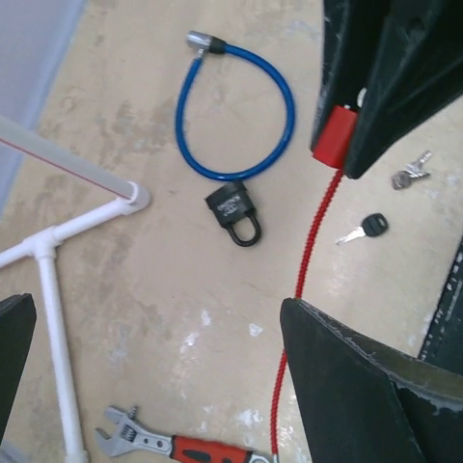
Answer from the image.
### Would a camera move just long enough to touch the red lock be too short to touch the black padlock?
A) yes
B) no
A

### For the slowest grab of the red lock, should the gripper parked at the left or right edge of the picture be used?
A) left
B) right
A

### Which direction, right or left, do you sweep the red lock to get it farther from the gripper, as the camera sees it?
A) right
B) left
A

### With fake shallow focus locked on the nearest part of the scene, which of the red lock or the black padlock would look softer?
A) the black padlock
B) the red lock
A

